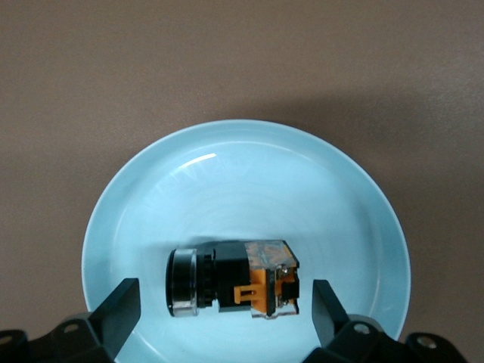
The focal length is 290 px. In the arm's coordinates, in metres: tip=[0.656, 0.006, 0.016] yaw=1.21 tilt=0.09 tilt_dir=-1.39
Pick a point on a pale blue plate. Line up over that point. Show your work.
Pale blue plate: pixel (249, 174)
Where the gripper would land: (226, 295)
Offset right in the image: about 0.014 m
Offset up in the image: about 0.067 m
Image right, in the arm's axes = (cos(yaw), sin(yaw)) = (cos(1.21), sin(1.21)) = (0.353, 0.936)
Image up, in the arm's axes = (-sin(yaw), cos(yaw)) = (-0.936, 0.353)
Move = offset right * image right + offset up * image up = 0.014 * (0.353, 0.936) + 0.067 * (-0.936, 0.353) = (-0.058, 0.037) m
Target = tip + move = (0.656, 0.006) + (-0.058, 0.037) = (0.598, 0.043) m
Length of the move = sqrt((-0.058)^2 + 0.037^2) = 0.069 m
Already lined up (within 0.02 m)? 0.069 >= 0.02, so no
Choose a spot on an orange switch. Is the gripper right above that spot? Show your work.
Orange switch: pixel (235, 278)
Where the gripper would land: (226, 295)
Offset right in the image: about 0.007 m
Offset up in the image: about 0.018 m
Image right, in the arm's axes = (cos(yaw), sin(yaw)) = (cos(1.21), sin(1.21)) = (0.353, 0.936)
Image up, in the arm's axes = (-sin(yaw), cos(yaw)) = (-0.936, 0.353)
Move = offset right * image right + offset up * image up = 0.007 * (0.353, 0.936) + 0.018 * (-0.936, 0.353) = (-0.014, 0.013) m
Target = tip + move = (0.656, 0.006) + (-0.014, 0.013) = (0.642, 0.019) m
Length of the move = sqrt((-0.014)^2 + 0.013^2) = 0.019 m
Lined up (within 0.02 m)? 0.019 < 0.02, so yes
